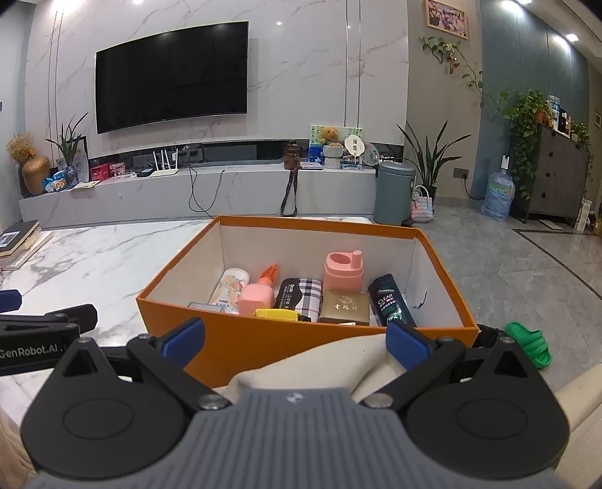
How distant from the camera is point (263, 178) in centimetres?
178.8

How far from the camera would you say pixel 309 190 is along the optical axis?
72.63 inches

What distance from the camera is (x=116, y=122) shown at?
5.350 ft

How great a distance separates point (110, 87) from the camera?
4.875 ft

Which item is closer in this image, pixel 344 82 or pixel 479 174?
pixel 344 82

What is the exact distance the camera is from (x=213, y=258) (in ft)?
1.248

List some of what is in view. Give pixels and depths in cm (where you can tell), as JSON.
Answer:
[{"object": "green slipper", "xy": [529, 342], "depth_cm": 72.0}, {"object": "white tube", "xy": [231, 288], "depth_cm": 38.6}, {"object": "checked pouch", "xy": [301, 293], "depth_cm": 38.5}, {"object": "pink cup", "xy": [343, 271], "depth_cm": 35.5}, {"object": "beige cushion", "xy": [301, 367]}, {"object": "orange box", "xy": [263, 339], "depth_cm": 21.8}]

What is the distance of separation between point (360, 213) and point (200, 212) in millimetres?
1108

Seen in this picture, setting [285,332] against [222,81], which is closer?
[285,332]

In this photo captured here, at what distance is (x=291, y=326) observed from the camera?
21.0 cm

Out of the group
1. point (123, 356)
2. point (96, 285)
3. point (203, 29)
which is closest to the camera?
point (123, 356)

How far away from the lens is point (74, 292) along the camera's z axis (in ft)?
1.306

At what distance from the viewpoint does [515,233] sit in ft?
5.813

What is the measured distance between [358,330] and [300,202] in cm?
172.3

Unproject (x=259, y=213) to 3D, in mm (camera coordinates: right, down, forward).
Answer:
(-250, -277, 1888)

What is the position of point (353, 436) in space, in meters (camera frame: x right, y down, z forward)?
(0.011, 0.034, 0.044)

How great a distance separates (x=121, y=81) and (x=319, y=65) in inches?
57.19

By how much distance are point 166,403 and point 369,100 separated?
85.42 inches
